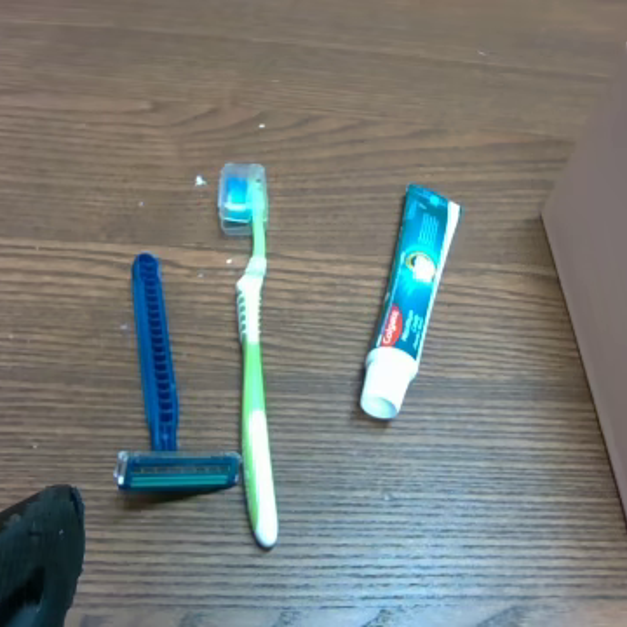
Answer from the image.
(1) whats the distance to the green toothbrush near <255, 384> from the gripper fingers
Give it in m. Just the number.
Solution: 0.140
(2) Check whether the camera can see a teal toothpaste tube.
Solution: Yes.
